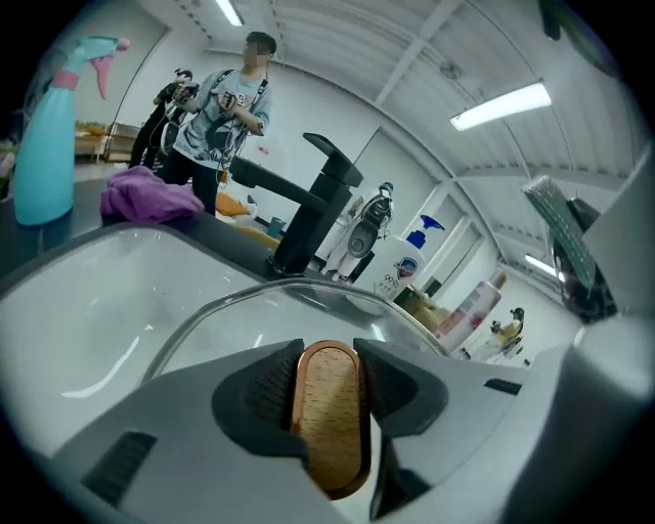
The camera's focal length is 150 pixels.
The surface at (323,132) lies at a distance from the surface at (325,159) of about 0.46 m.
The surface at (452,174) has a depth from the camera of 2.12 m.
The surface at (367,125) is at a depth of 2.02 m.
From the lens, the surface at (416,131) is about 1.86 m away.
The surface at (323,132) lies at roughly 2.05 m from the camera.
